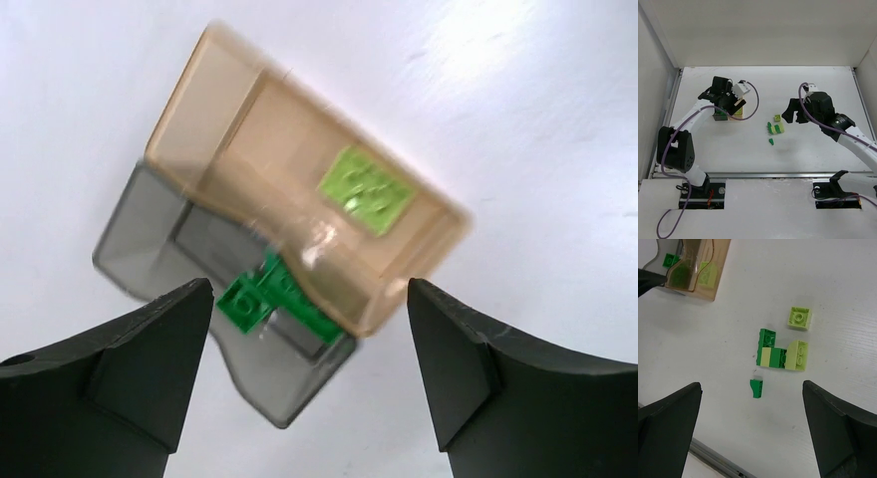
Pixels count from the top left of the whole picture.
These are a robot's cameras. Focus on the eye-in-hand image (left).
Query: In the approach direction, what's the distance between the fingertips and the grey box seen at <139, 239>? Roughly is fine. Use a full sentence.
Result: The forward distance from the fingertips along the approach axis to the grey box seen at <139, 239> is 9 cm.
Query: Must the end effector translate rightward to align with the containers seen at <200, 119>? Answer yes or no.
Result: No.
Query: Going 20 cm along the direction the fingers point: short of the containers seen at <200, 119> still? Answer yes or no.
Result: No.
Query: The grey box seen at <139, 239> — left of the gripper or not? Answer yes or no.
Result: Yes.
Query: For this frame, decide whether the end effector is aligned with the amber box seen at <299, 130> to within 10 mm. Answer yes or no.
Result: No.
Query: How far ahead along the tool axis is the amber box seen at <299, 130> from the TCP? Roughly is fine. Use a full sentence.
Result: In the pointing direction, the distance still to close between the jaws and the amber box seen at <299, 130> is 14 cm.
